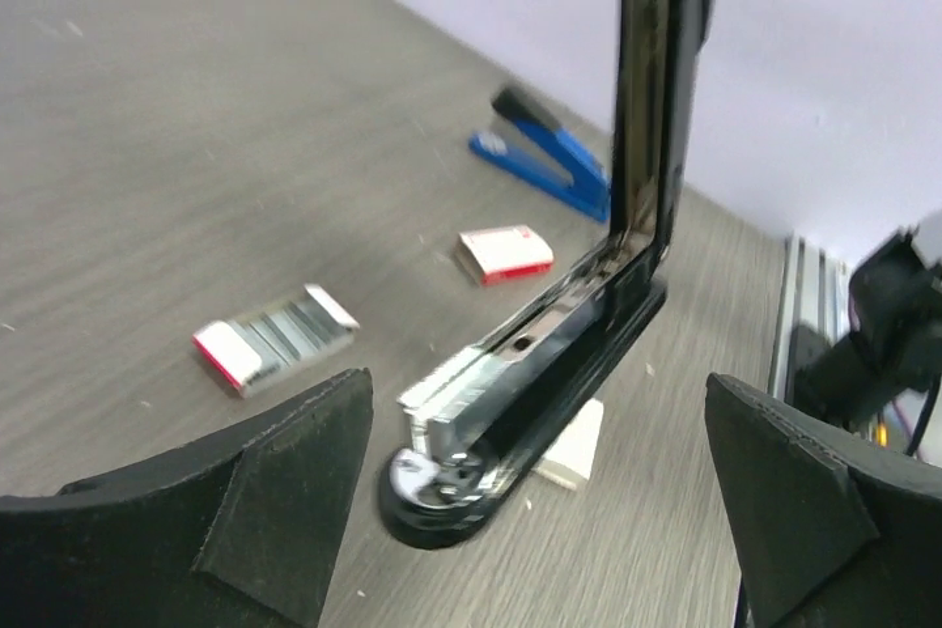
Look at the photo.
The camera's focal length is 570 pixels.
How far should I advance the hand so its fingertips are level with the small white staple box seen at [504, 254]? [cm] 22
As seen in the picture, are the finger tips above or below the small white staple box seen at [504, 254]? below
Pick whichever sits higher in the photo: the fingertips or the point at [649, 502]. the fingertips
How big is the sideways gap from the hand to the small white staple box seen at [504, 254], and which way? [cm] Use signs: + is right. -3
